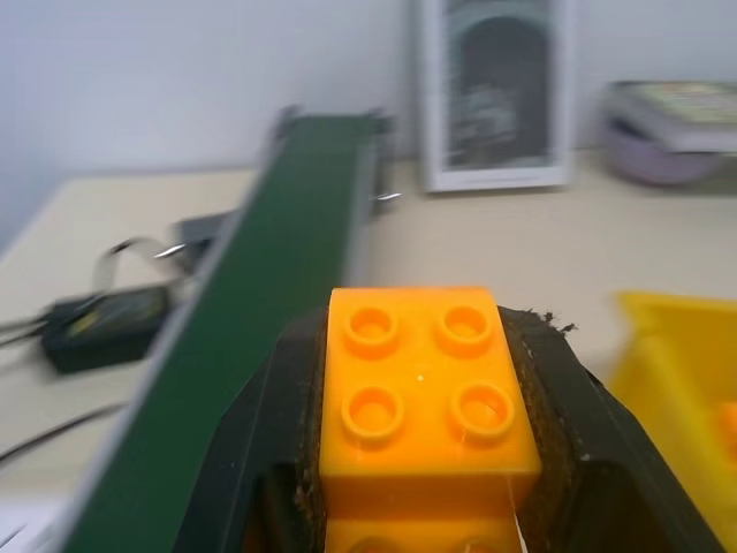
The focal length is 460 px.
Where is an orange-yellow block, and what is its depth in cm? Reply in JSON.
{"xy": [428, 432], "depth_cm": 6.8}
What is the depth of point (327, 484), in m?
0.066
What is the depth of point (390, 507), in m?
0.069
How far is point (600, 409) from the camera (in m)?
0.063
